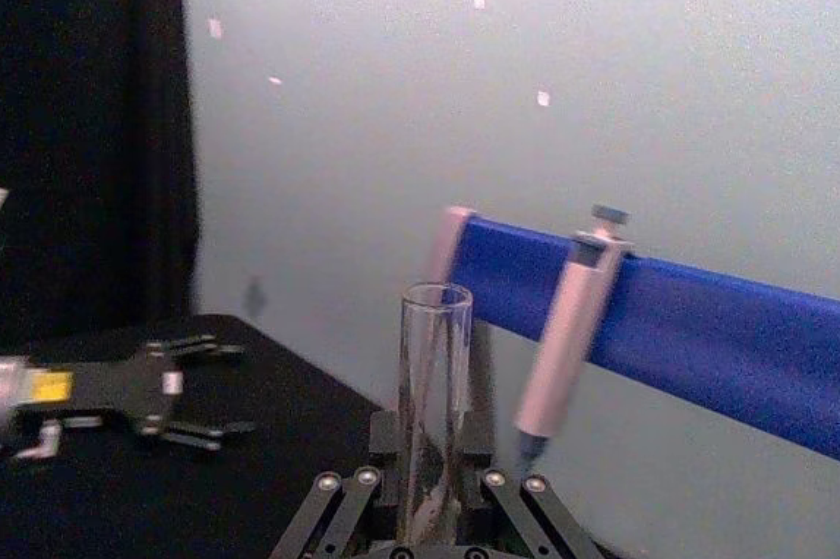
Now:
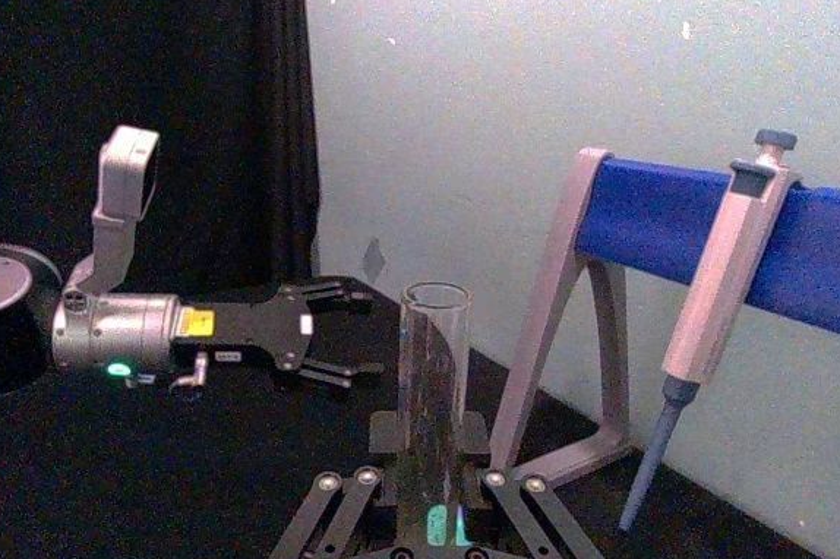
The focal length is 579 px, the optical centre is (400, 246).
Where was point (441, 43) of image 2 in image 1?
[324, 87]
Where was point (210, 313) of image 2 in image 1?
[63, 376]
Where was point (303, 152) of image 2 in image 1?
[183, 185]
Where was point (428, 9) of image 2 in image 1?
[311, 53]
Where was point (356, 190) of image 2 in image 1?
[238, 227]
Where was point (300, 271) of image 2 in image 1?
[178, 308]
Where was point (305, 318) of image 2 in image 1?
[170, 376]
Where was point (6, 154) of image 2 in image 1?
out of view
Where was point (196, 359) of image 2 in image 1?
[42, 428]
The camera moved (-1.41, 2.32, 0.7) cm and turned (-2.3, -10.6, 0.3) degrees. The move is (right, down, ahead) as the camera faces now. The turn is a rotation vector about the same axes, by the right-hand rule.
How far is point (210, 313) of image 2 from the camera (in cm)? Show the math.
In image 1: (63, 376)
Lens distortion: small
Corrected for the turn = (63, 376) rotated by (2.3, 10.6, -0.3) degrees = (196, 343)
Parallax in y = 343 - 313 = 30 px
Pixels from centre = 343 - 246 = 97 px
Depth = (focal length × move down - pixels from centre × move ahead) / parallax = (579 × 2.32 - 97 × 0.7) / 30 = (1343.28 - 67.9) / 30 = 1275.38 / 30 = 42.5 cm
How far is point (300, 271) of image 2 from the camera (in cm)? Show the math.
In image 1: (178, 308)
Lens distortion: small
Corrected for the turn = (178, 308) rotated by (2.3, 10.6, -0.3) degrees = (295, 283)
Parallax in y = 283 - 271 = 12 px
Pixels from centre = 283 - 246 = 37 px
Depth = (focal length × move down - pixels from centre × move ahead) / parallax = (579 × 2.32 - 37 × 0.7) / 12 = (1343.28 - 25.9) / 12 = 1317.38 / 12 = 109.8 cm
